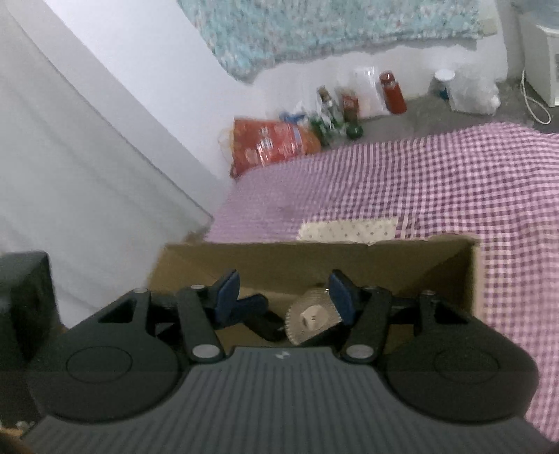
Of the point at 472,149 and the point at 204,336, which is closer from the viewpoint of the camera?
the point at 204,336

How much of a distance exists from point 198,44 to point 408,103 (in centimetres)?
108.0

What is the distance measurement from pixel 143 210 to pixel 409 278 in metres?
1.224

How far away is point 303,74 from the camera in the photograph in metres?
1.184

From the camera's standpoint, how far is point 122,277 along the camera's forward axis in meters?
1.029

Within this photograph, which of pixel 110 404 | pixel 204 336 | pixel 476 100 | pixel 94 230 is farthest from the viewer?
pixel 94 230

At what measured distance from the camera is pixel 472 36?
68.8 cm

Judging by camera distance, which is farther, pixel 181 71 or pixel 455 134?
pixel 181 71

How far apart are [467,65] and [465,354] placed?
1.338m

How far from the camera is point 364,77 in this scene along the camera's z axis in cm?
107.9

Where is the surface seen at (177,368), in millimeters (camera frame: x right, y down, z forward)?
(-24, 34, 48)

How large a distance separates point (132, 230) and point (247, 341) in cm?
103.6

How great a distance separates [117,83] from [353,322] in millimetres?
1036

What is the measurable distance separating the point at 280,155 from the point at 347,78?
57.3 cm

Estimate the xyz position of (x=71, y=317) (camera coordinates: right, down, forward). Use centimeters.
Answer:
(-91.6, 43.9, 78.1)

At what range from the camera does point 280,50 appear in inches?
42.58

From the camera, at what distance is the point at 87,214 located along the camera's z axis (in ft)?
2.944

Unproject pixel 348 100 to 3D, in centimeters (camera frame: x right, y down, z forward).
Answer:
(31.6, -56.9, 116.4)

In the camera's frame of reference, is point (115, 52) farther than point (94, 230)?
No

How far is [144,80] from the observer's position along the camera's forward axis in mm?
799

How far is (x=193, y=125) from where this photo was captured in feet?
3.253

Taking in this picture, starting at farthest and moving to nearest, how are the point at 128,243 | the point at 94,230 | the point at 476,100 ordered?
the point at 128,243 > the point at 94,230 > the point at 476,100

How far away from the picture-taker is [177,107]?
3.035 ft
